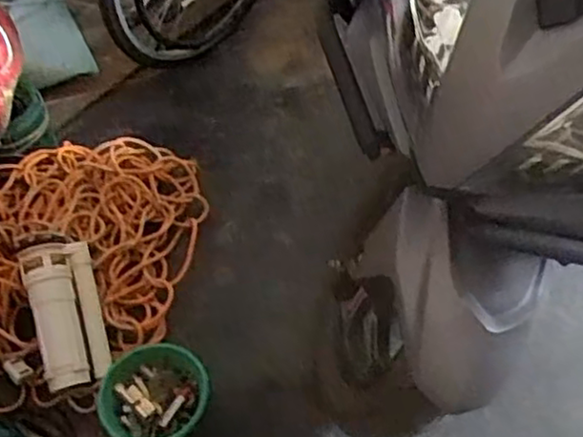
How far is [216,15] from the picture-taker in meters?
1.74

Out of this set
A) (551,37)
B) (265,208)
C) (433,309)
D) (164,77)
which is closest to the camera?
(551,37)

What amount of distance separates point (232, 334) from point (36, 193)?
0.47 meters

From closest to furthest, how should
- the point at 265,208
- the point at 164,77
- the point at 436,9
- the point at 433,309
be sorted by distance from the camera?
1. the point at 436,9
2. the point at 433,309
3. the point at 265,208
4. the point at 164,77

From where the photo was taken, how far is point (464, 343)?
847 millimetres

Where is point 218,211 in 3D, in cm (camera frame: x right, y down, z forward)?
(-14.1, -1.4, 137.2)

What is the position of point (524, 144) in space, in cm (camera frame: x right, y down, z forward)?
(22.1, -7.0, 67.2)

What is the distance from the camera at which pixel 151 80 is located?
1.56 meters

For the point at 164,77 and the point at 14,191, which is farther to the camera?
the point at 164,77

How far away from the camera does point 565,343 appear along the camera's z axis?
1188mm

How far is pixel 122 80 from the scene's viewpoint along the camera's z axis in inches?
63.82

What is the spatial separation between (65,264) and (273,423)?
440 mm

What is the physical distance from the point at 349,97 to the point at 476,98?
0.16m

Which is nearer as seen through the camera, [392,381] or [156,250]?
[392,381]

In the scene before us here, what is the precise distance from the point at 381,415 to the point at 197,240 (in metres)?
0.57

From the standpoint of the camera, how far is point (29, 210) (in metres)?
1.33

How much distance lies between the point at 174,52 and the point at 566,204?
103.4cm

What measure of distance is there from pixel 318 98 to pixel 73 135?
539mm

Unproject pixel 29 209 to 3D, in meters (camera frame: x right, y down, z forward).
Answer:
(-0.497, -0.017, 1.334)

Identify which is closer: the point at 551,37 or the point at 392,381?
the point at 551,37

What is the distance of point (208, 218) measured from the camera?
136.0 cm

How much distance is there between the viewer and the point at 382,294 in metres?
1.03

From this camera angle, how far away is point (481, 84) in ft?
2.06
